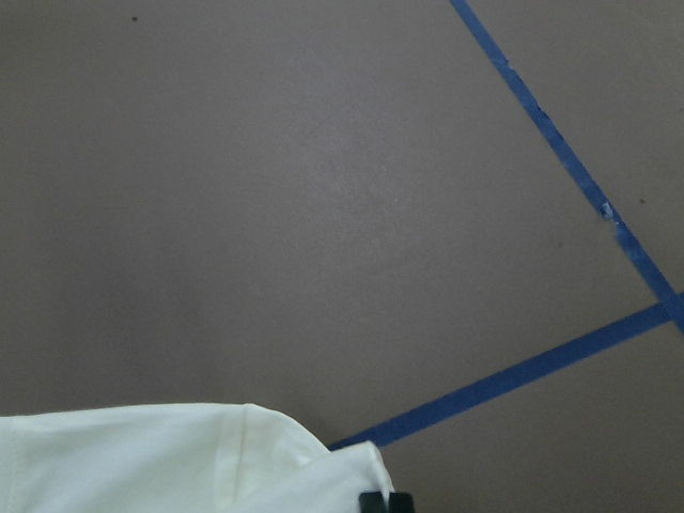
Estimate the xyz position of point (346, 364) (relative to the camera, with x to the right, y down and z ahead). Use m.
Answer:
(0.002, 0.055, 0.245)

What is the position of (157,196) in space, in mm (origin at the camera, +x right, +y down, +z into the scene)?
(-109, -35, 291)

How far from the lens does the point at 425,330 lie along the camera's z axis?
25.0cm

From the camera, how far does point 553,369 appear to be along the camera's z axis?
0.239 metres

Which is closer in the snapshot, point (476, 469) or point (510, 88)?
point (476, 469)

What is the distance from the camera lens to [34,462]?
0.759 ft

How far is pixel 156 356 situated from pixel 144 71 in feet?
0.648

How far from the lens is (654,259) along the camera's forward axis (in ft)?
0.852

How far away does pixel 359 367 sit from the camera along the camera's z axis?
0.801 ft

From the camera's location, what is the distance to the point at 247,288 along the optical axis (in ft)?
0.867

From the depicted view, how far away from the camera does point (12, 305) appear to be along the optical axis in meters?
0.267

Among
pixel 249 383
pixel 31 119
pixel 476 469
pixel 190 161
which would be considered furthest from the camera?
pixel 31 119

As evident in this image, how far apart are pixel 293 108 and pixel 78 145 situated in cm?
13.6

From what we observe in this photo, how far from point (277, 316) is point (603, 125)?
22.3 cm

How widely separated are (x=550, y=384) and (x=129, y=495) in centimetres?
20.2

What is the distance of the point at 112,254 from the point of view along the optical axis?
10.89 inches

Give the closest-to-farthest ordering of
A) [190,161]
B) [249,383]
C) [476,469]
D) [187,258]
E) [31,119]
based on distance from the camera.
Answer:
[476,469]
[249,383]
[187,258]
[190,161]
[31,119]

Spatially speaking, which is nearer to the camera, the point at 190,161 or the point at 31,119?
the point at 190,161

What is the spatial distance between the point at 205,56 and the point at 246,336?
20.0 cm

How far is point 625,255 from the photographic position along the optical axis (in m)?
0.261

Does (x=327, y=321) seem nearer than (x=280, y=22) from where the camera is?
Yes

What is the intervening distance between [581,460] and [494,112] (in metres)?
0.198

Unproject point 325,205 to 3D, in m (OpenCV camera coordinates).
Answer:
(-0.010, -0.028, 0.283)
